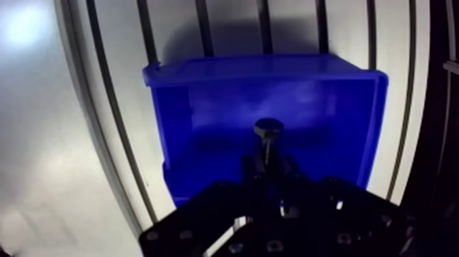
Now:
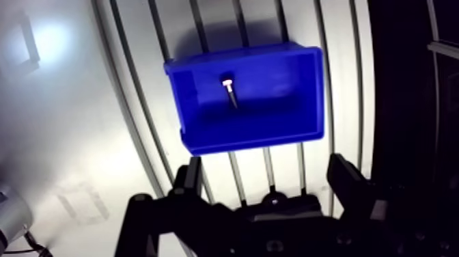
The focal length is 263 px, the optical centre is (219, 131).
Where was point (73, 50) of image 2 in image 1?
[31, 40]
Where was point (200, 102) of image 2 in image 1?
[193, 125]
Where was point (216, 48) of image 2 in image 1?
[225, 51]
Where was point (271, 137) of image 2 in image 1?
hidden
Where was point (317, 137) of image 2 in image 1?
hidden
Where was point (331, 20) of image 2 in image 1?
[385, 30]
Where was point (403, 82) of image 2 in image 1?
hidden
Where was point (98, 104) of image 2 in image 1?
[60, 115]
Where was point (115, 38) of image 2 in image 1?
[84, 27]
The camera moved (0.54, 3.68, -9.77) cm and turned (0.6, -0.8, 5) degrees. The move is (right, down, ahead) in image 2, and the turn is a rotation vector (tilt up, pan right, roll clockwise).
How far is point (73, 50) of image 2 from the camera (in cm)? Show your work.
In image 1: (31, 40)
Lens distortion: too large to triangulate
Estimated depth ≈ 30.1 cm
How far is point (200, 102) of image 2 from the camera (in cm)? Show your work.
In image 1: (193, 125)
Lens distortion: small
Without the rotation = (193, 125) rotated by (-0.6, 0.8, -5) degrees = (196, 130)
Parallax in y = 130 - 102 = 28 px
Pixels from centre = 130 - 131 = -1 px
Depth = (focal length * move down - pixels from centre * move ahead) / parallax = (263 * 3.68 - (-1) * (-9.77)) / 28 = (967.84 - 9.77) / 28 = 958.07 / 28 = 34.2 cm
